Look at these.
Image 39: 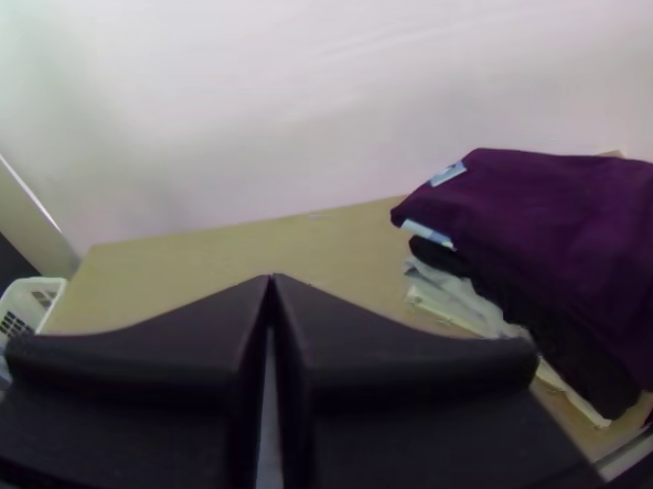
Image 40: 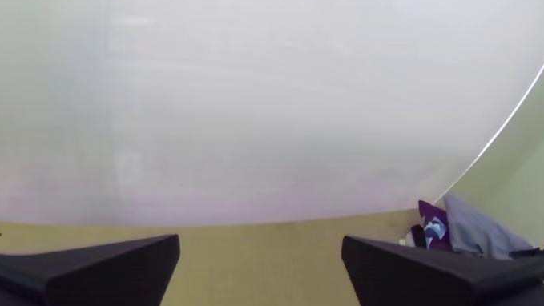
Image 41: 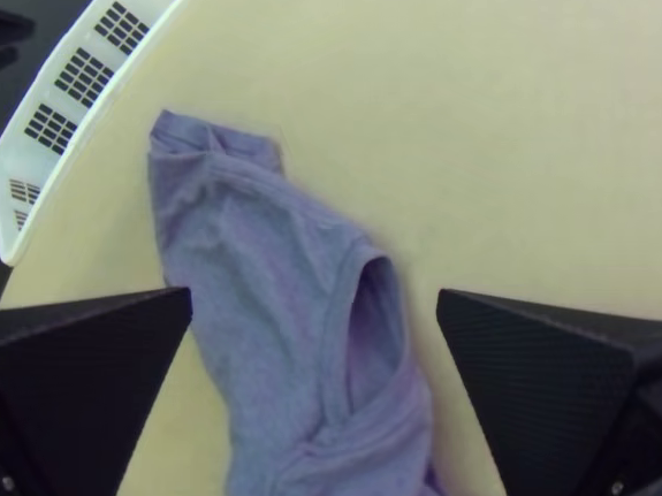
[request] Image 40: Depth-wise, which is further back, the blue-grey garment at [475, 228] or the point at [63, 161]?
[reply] the blue-grey garment at [475, 228]
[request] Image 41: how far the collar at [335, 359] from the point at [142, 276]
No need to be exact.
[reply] 0.20 meters
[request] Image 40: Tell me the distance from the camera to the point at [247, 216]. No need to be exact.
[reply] 0.72 meters
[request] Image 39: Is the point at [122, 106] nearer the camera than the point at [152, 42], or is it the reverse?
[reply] the point at [152, 42]
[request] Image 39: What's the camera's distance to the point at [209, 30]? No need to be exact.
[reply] 0.56 meters
